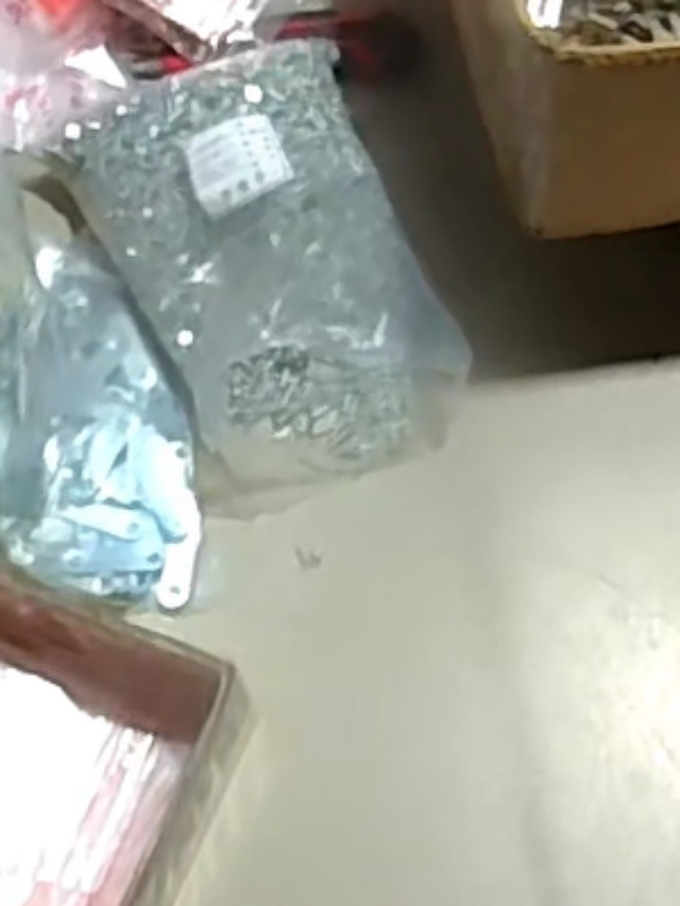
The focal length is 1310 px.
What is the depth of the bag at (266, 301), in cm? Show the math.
Edges: (179, 74), (362, 474)
Real span ≈ 21.1 cm
Apparent span = √((362 − 179)² + (474 − 74)²) = 440 px
Depth = focal length × real span ÷ apparent span = 1310 × 21.1 ÷ 440 = 62.8 cm
